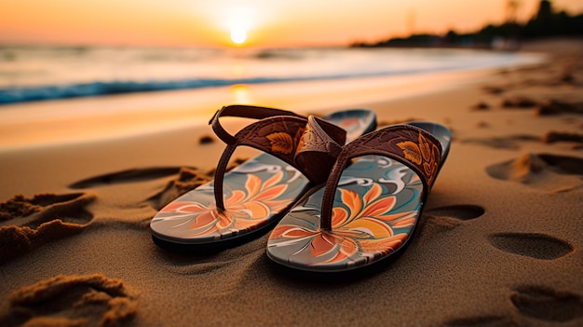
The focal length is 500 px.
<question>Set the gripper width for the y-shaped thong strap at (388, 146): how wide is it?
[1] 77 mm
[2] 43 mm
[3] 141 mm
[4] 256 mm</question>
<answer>[1]</answer>
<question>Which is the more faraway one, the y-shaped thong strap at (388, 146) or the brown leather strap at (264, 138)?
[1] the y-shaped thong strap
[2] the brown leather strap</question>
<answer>[2]</answer>
